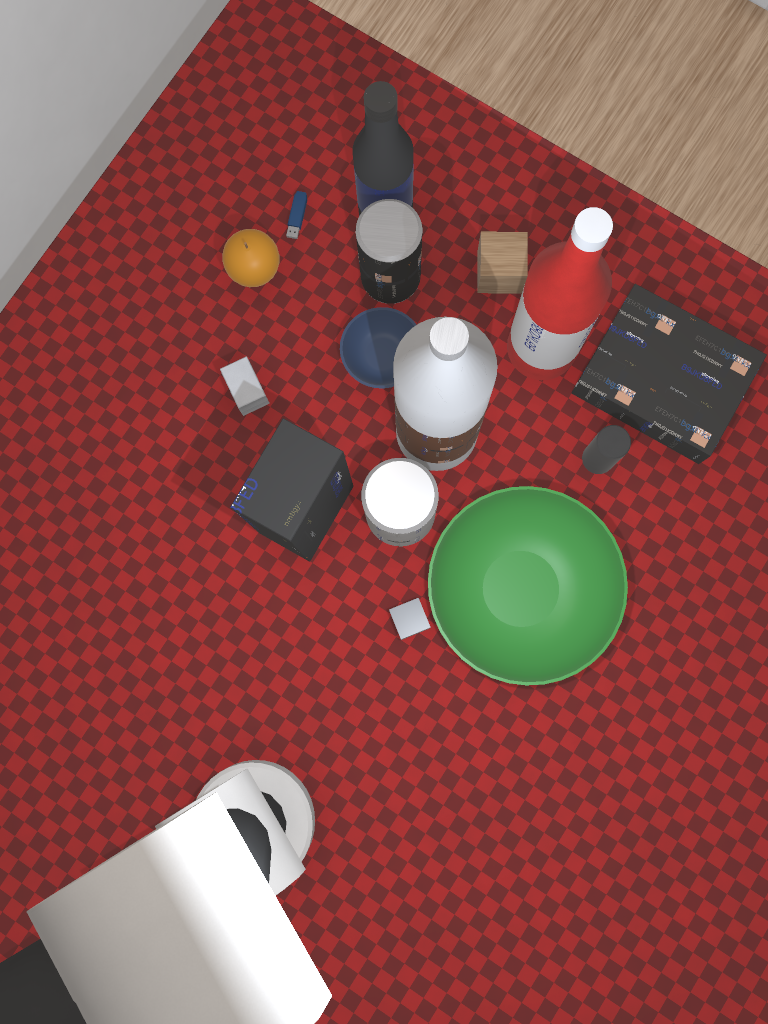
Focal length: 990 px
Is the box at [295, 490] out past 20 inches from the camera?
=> yes
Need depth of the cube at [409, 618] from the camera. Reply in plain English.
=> The camera is 39.4 inches from the cube at [409, 618].
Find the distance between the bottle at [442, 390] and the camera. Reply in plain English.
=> Approximately 31.6 inches.
